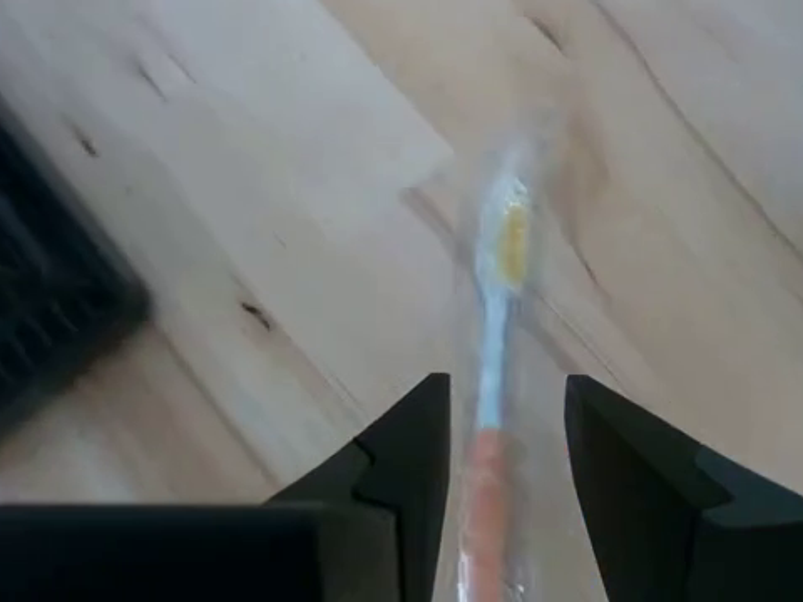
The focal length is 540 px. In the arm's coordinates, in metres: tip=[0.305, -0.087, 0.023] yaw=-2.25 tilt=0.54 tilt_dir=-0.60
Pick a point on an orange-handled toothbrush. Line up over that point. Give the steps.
Orange-handled toothbrush: at (491, 362)
Spot straight below the gripper: (502, 395)
Offset right in the image ≈ -0.003 m
Offset up in the image ≈ 0.009 m
Image right, in the arm's axes = (cos(yaw), sin(yaw)) = (cos(-2.25), sin(-2.25)) = (-0.628, -0.778)
Image up, in the arm's axes = (-sin(yaw), cos(yaw)) = (0.778, -0.628)
Move = offset right × image right + offset up × image up = -0.003 × (-0.628, -0.778) + 0.009 × (0.778, -0.628) = (0.009, -0.003) m
Target = tip + move = (0.305, -0.087) + (0.009, -0.003) = (0.314, -0.090) m
Length of the move = √(0.009² + (-0.003)²) = 0.009 m
Lined up before moving (within 0.02 m)? 0.009 < 0.02, so yes
